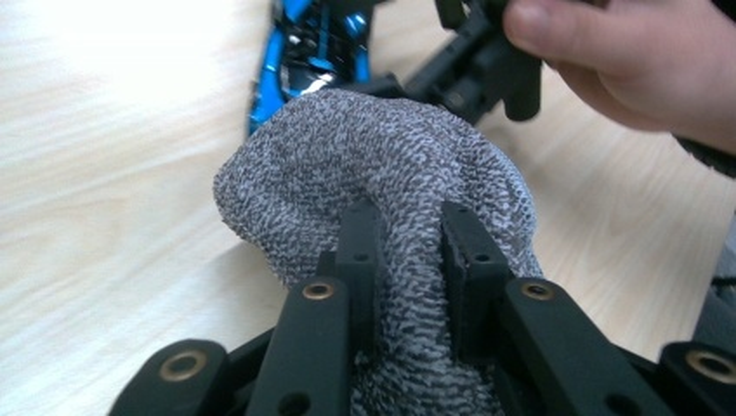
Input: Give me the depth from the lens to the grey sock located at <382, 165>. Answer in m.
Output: 0.095 meters
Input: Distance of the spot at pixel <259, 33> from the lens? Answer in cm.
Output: 25.1 centimeters
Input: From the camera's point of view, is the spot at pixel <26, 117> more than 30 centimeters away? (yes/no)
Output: no
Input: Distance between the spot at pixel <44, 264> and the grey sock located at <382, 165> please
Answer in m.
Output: 0.148 meters
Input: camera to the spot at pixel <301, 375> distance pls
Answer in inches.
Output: 1.9 inches
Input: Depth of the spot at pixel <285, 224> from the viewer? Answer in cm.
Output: 10.5 centimeters
